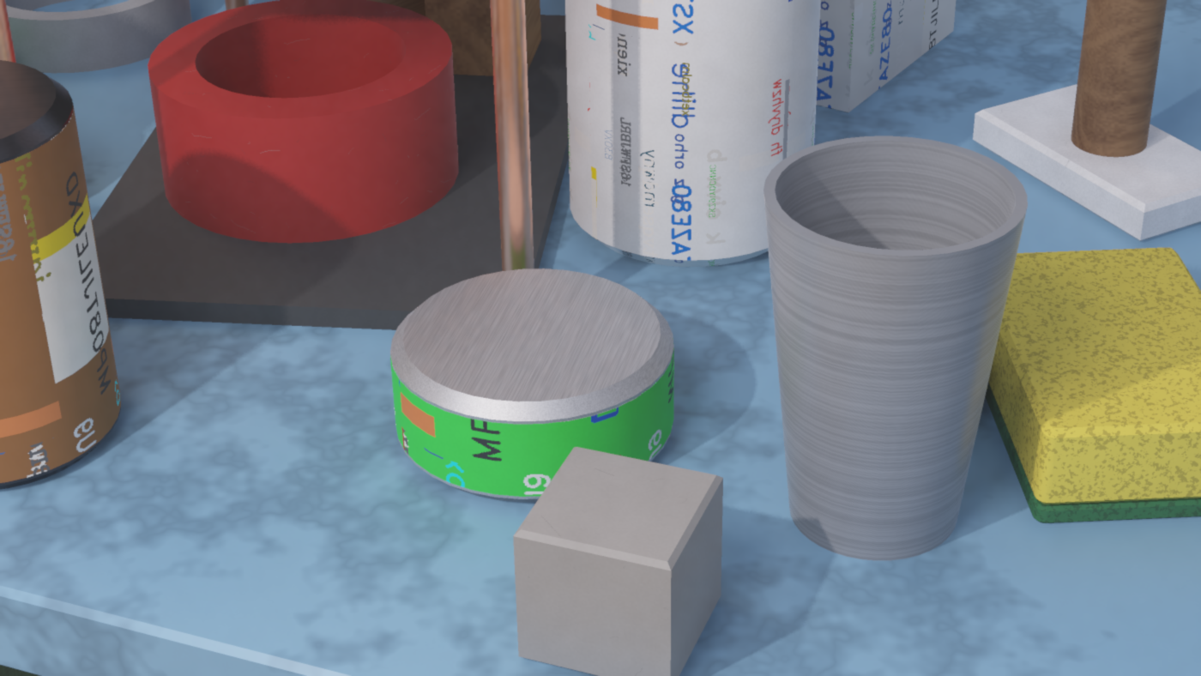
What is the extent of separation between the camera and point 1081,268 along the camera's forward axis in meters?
0.643

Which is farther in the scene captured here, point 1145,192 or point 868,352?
point 1145,192

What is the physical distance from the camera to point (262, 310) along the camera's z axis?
680 mm

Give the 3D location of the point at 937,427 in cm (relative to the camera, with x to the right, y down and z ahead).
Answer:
(9.0, 2.4, 54.2)

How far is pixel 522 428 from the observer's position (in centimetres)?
57.6

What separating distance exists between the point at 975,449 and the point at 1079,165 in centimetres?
17.2

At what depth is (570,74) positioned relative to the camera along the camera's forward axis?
70.4 cm

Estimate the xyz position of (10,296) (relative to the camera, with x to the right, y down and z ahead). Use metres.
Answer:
(-0.165, -0.012, 0.571)

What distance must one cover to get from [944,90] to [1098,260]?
0.673 feet

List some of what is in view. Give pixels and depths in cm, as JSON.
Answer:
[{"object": "sponge", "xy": [1101, 384], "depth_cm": 58.5}, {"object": "cube", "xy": [618, 565], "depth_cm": 50.5}]

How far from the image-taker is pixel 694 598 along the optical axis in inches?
20.72

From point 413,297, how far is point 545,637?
0.187 m

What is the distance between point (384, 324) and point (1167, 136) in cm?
30.5

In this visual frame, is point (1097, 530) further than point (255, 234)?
No

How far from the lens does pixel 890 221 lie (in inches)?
22.51

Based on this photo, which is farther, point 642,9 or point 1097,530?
point 642,9

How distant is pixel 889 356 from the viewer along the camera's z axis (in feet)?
1.722

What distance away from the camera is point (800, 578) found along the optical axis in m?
0.562
